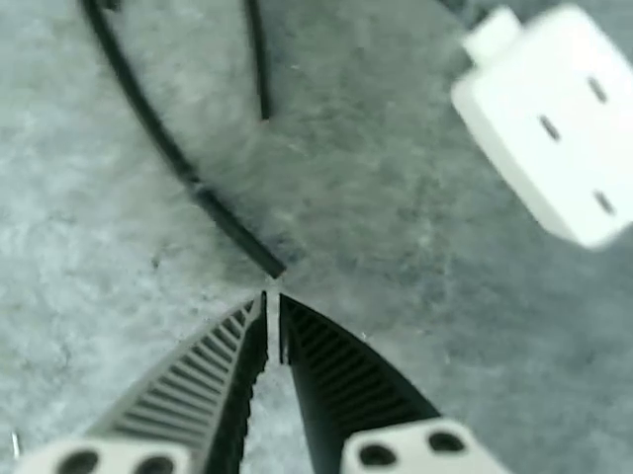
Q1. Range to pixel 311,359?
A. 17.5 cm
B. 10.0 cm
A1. B

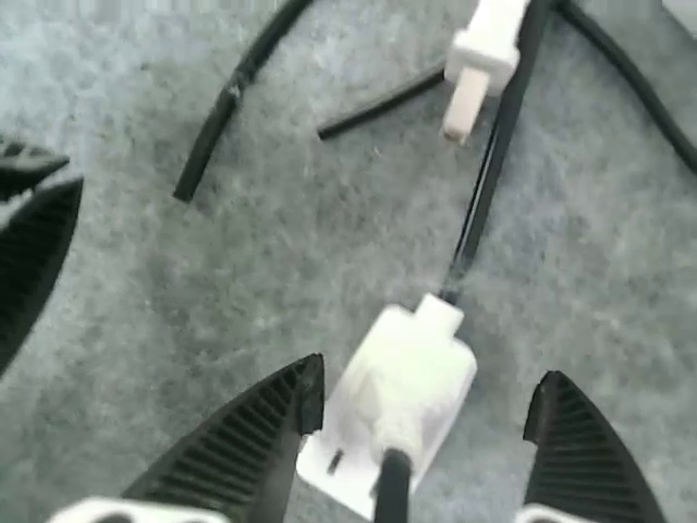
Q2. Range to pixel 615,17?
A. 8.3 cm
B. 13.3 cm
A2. B

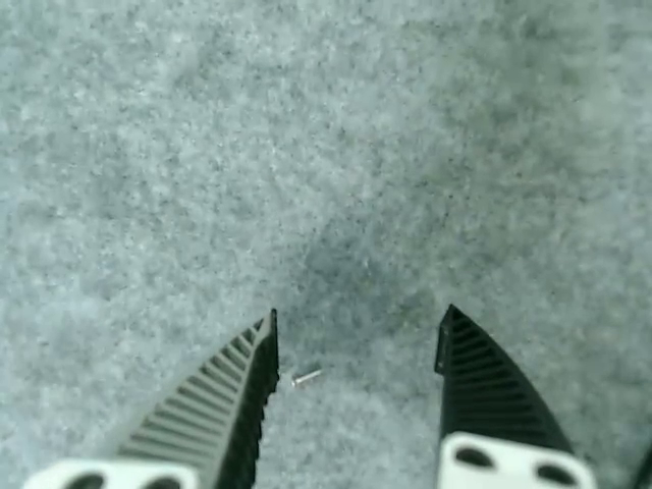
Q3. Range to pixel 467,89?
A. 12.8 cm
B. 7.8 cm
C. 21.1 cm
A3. A

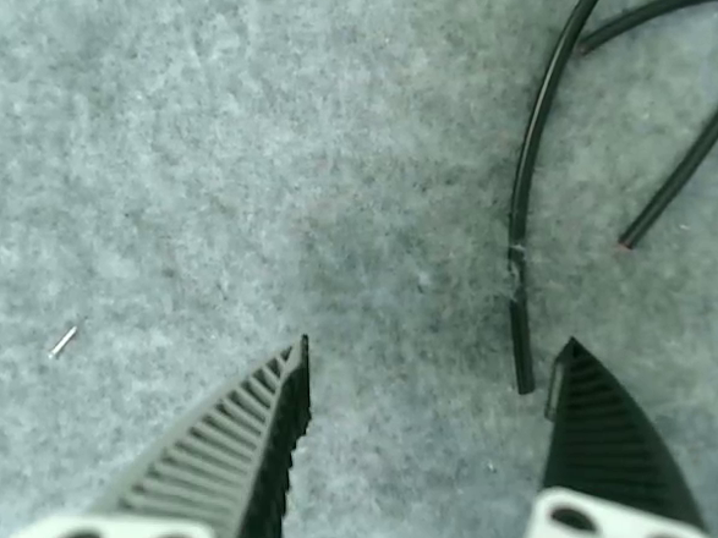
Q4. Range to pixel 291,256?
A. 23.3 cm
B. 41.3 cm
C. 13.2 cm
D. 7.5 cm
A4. C

